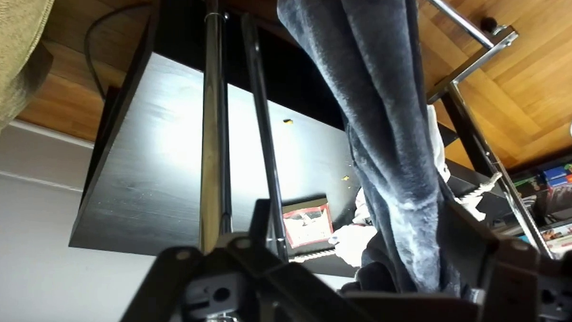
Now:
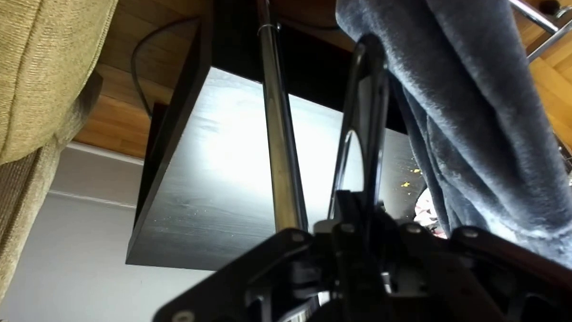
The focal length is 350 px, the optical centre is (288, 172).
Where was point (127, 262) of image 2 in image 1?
[70, 244]
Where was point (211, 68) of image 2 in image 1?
[153, 53]
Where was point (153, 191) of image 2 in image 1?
[97, 173]
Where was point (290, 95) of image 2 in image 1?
[229, 85]
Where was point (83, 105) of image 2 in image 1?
[29, 83]
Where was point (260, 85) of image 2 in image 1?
[200, 73]
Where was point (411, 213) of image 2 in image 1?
[353, 207]
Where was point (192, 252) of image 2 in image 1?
[138, 236]
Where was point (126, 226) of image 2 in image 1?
[71, 209]
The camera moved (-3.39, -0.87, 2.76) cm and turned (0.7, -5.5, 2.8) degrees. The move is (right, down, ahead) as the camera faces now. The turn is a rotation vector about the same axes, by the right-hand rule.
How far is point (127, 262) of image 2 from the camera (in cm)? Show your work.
Match in image 1: (70, 244)
Lens distortion: small
With the camera's turn undone = (70, 244) rotated by (-0.7, 5.5, -2.8) degrees = (117, 254)
Shift in x = 117 − 127 = -10 px
Pixels from centre = 117 − 288 = -171 px
Depth = (focal length × move right − pixels from centre × move ahead) ÷ shift = (350 × (-3.39) − (-171) × 2.76) ÷ (-10) = (-1186.5 − (-471.96)) ÷ (-10) = -714.54 ÷ (-10) = 71.5 cm
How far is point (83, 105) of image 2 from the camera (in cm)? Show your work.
Match in image 1: (29, 83)
Lens distortion: small
With the camera's turn undone = (29, 83) rotated by (-0.7, 5.5, -2.8) degrees = (75, 104)
Shift in x = 75 − 83 = -8 px, too small to triangulate
Estimated depth ≈ 66.5 cm
